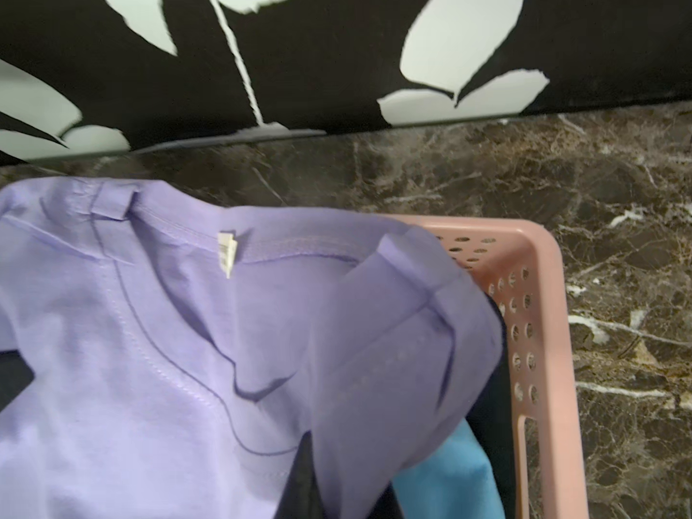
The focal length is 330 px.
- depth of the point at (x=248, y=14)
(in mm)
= 199
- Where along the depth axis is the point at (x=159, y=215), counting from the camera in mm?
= 159
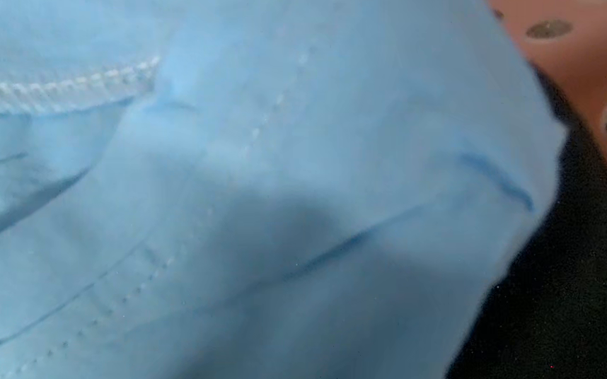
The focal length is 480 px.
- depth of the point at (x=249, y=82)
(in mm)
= 75
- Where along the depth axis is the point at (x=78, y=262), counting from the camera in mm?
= 75
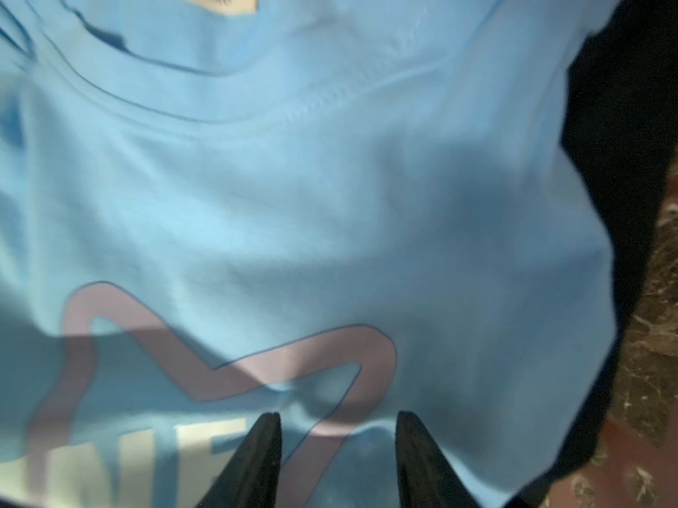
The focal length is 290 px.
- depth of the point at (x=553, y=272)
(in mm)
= 86
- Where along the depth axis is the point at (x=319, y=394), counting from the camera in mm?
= 102
